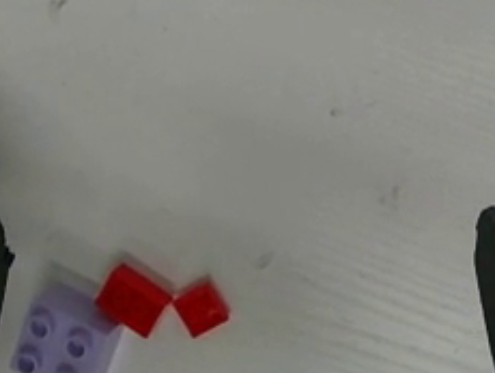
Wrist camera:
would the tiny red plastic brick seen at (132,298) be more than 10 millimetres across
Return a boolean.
true
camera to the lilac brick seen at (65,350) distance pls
About 308 millimetres.
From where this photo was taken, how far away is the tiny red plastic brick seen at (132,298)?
I'd estimate 312 millimetres.
